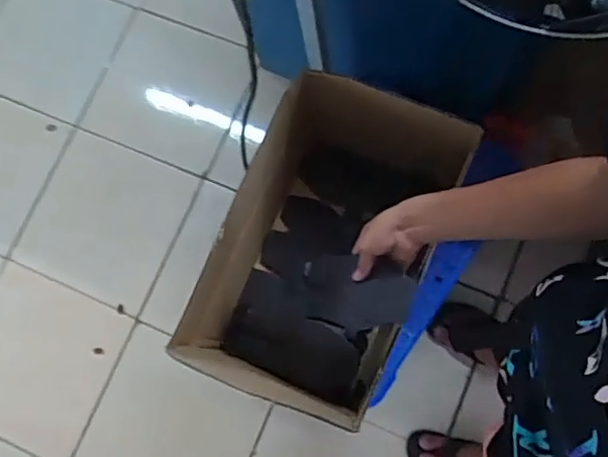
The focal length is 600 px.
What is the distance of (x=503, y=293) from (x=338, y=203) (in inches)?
21.64

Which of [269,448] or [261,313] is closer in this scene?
[261,313]

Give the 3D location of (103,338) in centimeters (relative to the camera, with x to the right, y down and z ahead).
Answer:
(-49.9, 27.3, 148.9)

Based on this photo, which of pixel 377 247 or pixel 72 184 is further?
pixel 72 184

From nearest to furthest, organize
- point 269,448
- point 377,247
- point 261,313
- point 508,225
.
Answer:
point 508,225 → point 377,247 → point 261,313 → point 269,448

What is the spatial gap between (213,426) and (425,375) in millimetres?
517

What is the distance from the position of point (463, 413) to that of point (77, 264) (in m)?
1.005

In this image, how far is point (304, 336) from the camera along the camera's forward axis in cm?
106.0

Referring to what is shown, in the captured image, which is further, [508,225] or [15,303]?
[15,303]

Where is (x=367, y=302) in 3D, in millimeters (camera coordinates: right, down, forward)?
(83, 98, 787)

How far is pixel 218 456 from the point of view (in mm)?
1404

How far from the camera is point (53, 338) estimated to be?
149.2cm

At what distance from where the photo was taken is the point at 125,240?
1.496 m

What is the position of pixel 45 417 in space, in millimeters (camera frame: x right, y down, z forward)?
(-629, 459, 1458)

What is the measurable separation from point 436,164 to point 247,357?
1.603 ft

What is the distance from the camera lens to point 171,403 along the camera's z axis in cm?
144.4

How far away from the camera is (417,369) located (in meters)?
1.425

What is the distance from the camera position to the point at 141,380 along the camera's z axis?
1455mm

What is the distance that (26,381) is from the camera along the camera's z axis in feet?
4.844

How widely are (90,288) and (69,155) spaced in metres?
0.341

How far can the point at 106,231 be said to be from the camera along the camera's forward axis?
1494mm

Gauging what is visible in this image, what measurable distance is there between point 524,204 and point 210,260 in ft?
1.448

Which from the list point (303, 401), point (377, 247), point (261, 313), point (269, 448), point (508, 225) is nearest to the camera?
point (508, 225)
